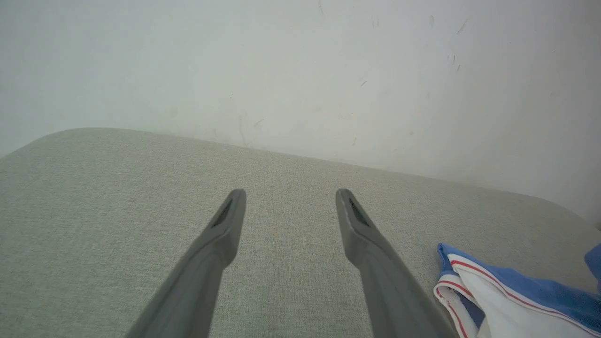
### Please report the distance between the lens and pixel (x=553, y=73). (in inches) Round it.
18

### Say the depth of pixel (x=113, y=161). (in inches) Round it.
12

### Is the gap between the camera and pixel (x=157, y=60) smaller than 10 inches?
no

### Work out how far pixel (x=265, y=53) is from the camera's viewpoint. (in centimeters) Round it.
44

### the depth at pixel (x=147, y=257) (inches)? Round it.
7

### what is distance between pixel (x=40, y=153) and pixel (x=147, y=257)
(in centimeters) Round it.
25

